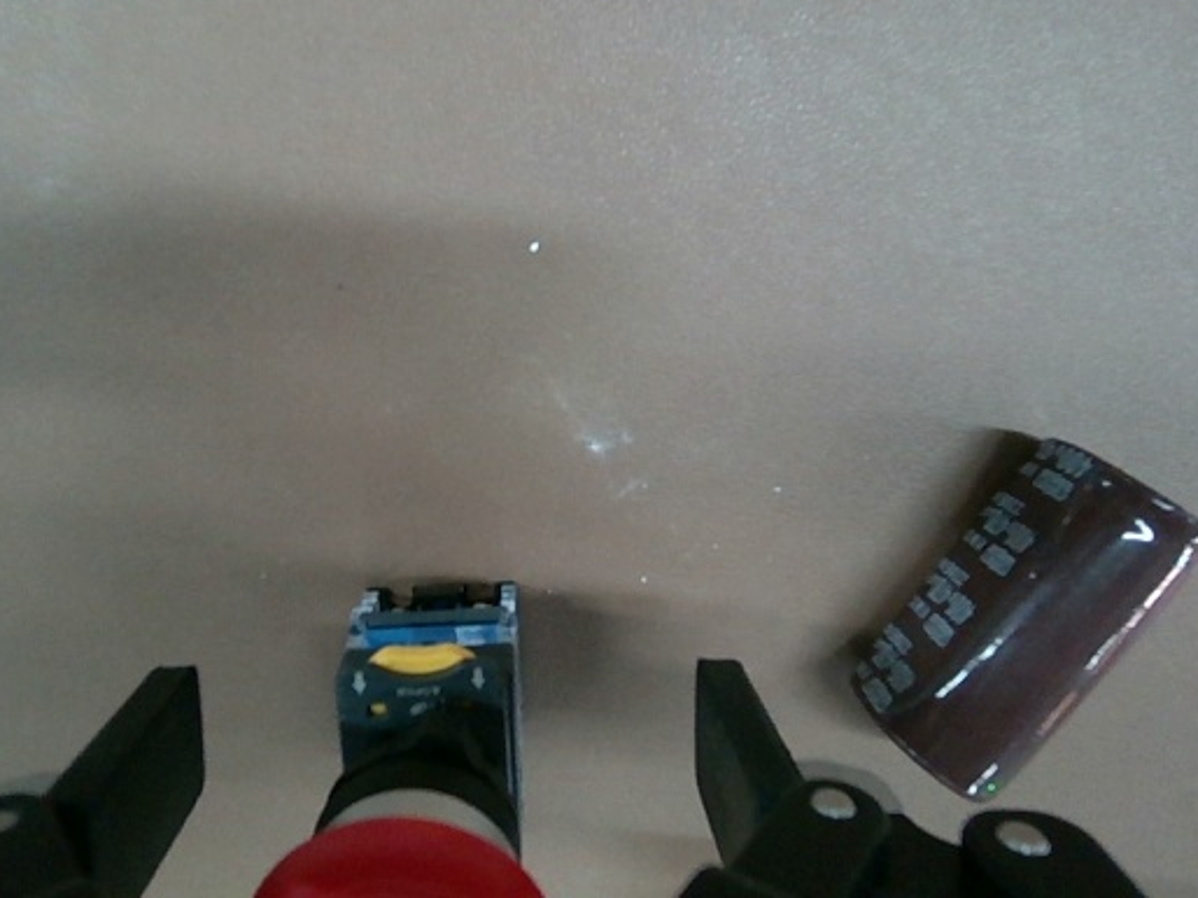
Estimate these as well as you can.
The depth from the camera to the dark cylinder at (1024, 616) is 155 mm.
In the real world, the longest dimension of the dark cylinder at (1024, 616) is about 61 mm.
